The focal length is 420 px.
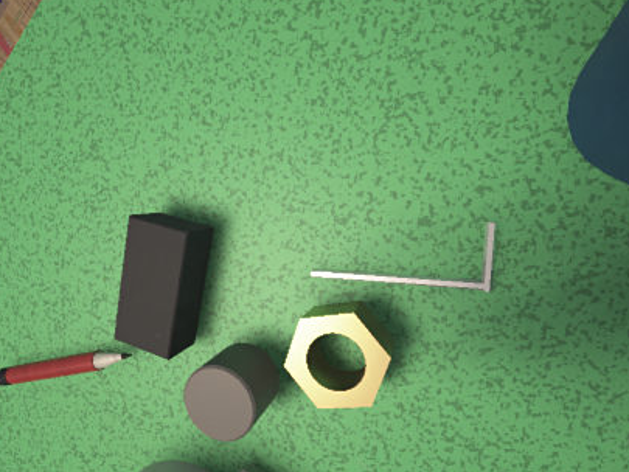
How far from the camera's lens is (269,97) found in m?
0.186

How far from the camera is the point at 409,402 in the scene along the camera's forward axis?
0.183m

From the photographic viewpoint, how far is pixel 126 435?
0.229 m

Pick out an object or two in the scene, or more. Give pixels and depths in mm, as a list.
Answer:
- pen [58,367]: 223 mm
- hex key [427,280]: 172 mm
- nut [325,374]: 180 mm
- cylinder [232,392]: 172 mm
- box [162,283]: 183 mm

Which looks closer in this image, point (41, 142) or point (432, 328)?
point (432, 328)

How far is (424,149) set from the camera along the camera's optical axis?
0.171m

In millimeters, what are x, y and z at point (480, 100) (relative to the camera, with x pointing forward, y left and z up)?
(164, -62, 50)

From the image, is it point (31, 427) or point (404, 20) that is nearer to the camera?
point (404, 20)

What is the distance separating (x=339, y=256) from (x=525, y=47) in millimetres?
103

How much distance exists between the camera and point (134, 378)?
22.3 centimetres

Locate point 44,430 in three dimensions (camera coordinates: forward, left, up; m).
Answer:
(0.247, 0.166, -0.120)

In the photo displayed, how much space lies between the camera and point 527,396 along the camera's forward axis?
17.0cm

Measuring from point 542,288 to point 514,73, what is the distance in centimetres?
8.0

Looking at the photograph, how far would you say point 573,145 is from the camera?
0.157 metres

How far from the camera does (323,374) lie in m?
0.180

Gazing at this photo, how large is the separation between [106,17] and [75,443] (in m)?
0.236

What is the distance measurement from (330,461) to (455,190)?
13.6 cm

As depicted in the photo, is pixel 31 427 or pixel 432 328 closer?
pixel 432 328
